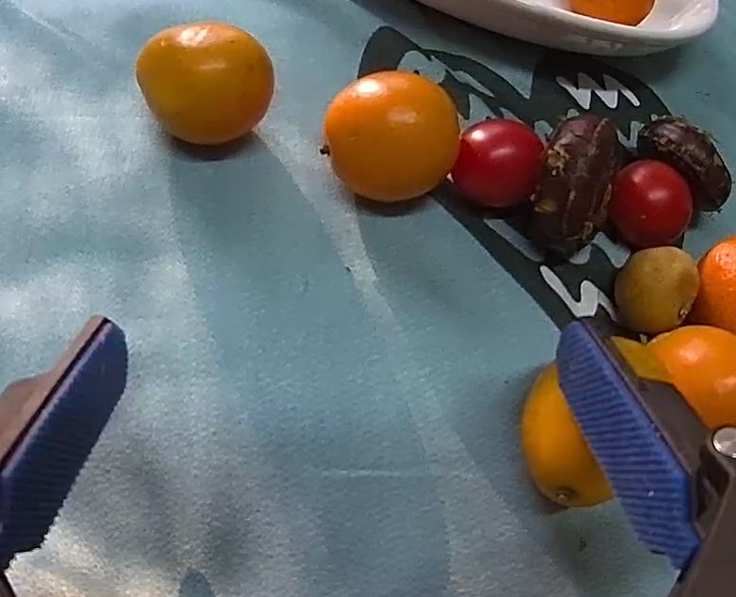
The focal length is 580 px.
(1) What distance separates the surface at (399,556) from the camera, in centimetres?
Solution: 12.6 cm
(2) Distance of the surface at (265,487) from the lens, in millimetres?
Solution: 127 mm
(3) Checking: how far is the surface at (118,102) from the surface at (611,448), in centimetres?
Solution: 16.7 cm
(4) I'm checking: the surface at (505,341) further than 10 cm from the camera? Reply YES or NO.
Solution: YES
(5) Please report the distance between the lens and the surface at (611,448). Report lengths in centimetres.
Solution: 9.5 cm
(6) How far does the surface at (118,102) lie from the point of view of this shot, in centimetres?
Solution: 16.5 cm
